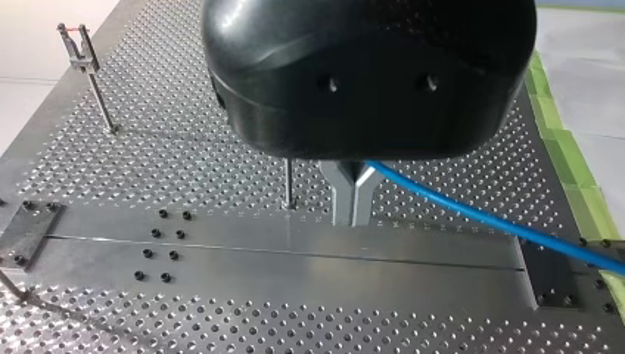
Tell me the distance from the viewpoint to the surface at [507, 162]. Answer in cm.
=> 65.3 cm
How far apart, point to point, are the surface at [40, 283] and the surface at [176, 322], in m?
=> 0.166 m
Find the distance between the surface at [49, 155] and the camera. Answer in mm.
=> 639 mm
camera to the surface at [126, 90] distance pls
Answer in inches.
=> 29.4 in
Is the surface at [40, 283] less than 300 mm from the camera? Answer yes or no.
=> no
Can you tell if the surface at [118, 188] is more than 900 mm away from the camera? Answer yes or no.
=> no
